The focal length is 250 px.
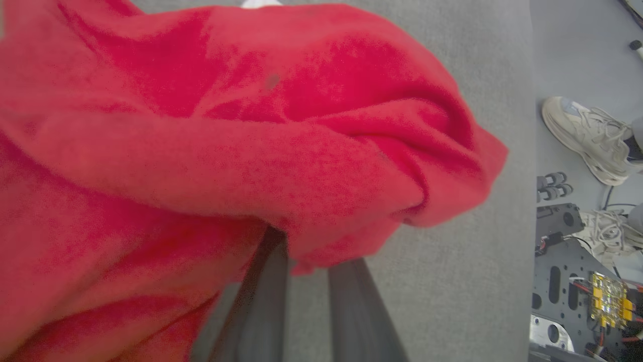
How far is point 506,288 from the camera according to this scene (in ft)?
0.502

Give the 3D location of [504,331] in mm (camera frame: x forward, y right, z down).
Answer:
(145, 114, 98)

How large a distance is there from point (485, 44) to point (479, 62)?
0.025m

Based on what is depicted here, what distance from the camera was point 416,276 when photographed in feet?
0.439

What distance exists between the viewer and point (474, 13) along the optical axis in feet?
0.708

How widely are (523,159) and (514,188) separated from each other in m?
0.030

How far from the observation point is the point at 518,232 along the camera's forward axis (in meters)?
0.168

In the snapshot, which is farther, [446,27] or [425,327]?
[446,27]

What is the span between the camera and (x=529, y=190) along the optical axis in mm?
182

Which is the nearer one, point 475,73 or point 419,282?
point 419,282

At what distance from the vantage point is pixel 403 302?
128 mm

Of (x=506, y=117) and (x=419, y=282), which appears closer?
(x=419, y=282)

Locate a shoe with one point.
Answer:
[587,132]

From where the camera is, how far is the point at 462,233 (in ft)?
0.495

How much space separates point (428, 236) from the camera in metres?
0.142

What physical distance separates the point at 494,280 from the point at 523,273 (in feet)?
0.101

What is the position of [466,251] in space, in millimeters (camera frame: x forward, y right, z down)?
(148, 90, 48)

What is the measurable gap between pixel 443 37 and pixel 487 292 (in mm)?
188
